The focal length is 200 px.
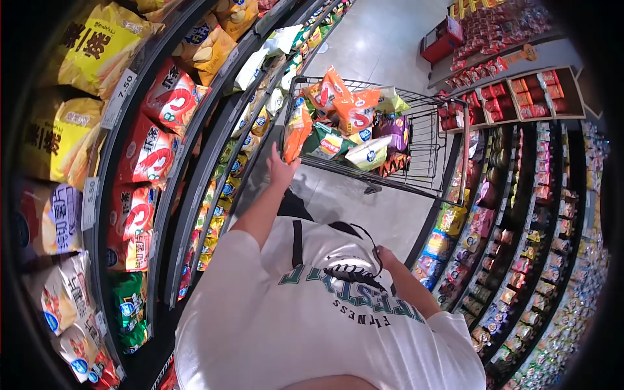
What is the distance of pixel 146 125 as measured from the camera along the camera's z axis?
273mm

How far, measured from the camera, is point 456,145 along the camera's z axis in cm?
150.7

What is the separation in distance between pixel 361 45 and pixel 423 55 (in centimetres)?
73.5

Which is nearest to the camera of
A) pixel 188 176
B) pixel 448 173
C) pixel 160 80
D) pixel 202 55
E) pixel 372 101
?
pixel 160 80

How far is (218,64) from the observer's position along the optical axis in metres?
0.36

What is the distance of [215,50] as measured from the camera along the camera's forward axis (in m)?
0.32

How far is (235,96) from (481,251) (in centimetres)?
167.4

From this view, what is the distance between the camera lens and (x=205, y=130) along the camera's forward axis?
65.4cm

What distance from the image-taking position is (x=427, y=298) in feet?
1.24

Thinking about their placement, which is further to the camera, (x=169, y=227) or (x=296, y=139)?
(x=169, y=227)

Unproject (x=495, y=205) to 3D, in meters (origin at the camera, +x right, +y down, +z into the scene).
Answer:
(1.307, 0.011, 0.962)

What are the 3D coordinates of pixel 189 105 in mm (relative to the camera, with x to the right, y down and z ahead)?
(-286, -230, 364)

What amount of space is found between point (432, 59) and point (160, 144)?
232.6cm

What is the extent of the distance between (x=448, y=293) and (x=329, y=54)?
2123 mm

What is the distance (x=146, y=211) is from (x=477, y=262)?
1711mm

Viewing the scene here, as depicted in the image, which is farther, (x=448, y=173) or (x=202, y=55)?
(x=448, y=173)

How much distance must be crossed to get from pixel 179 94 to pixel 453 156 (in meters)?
2.03

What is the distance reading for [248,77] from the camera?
517 millimetres

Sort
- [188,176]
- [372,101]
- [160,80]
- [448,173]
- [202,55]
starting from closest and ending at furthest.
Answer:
[160,80], [202,55], [372,101], [188,176], [448,173]

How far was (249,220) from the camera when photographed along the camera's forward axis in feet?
1.37

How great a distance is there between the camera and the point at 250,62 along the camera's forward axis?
1.658 ft

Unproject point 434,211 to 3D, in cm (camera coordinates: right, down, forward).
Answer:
(104.9, 6.7, 147.9)

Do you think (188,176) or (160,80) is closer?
(160,80)
